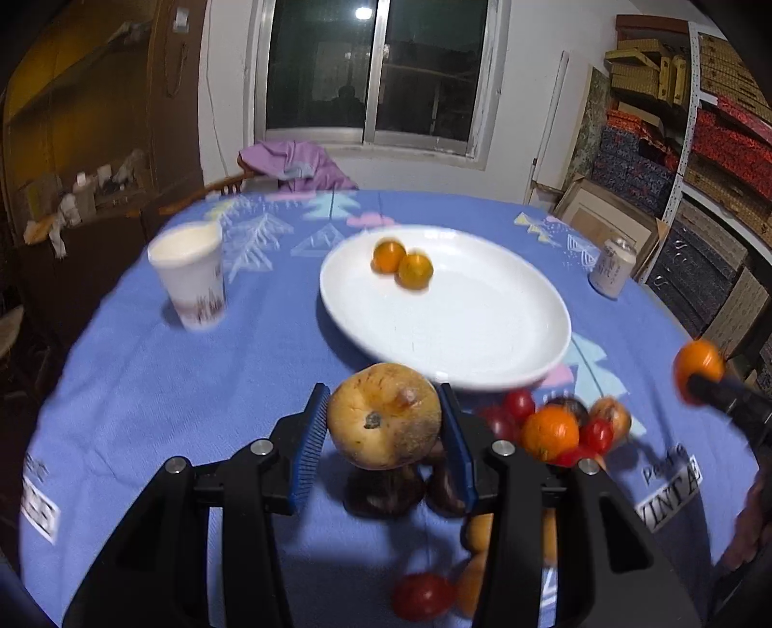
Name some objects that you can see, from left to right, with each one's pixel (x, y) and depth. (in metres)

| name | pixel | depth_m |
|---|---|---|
| white paper cup | [186, 258] | 0.195 |
| wooden chair | [232, 185] | 0.934 |
| purple cloth | [301, 166] | 0.935 |
| white plate | [486, 319] | 0.293 |
| red cherry tomato | [503, 426] | 0.167 |
| red cherry tomato | [519, 403] | 0.195 |
| red cherry tomato | [569, 458] | 0.131 |
| red cherry tomato | [598, 435] | 0.158 |
| white can | [614, 264] | 0.348 |

